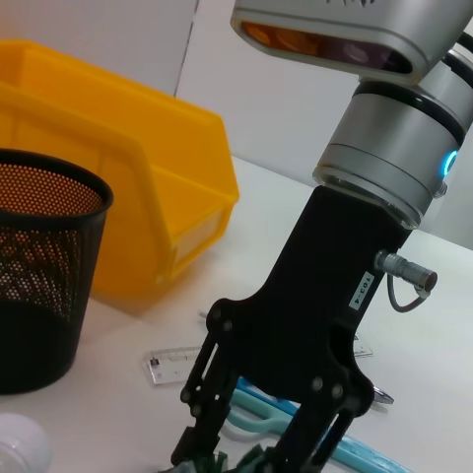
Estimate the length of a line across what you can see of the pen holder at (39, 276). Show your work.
Actual span ≈ 12.3 cm
Edges: (56, 159), (56, 380)
Apparent span = 380 - 159 = 221 px
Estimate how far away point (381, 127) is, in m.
0.25
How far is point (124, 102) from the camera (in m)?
0.50
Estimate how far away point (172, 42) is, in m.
0.77
